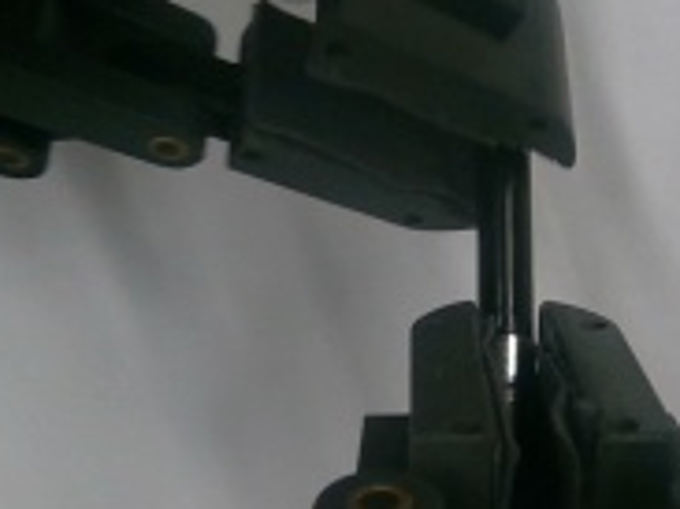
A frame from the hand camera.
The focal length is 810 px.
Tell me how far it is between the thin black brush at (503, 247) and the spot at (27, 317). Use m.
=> 0.115 m
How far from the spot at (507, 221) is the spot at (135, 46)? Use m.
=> 0.060 m
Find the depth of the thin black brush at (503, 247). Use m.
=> 0.098 m
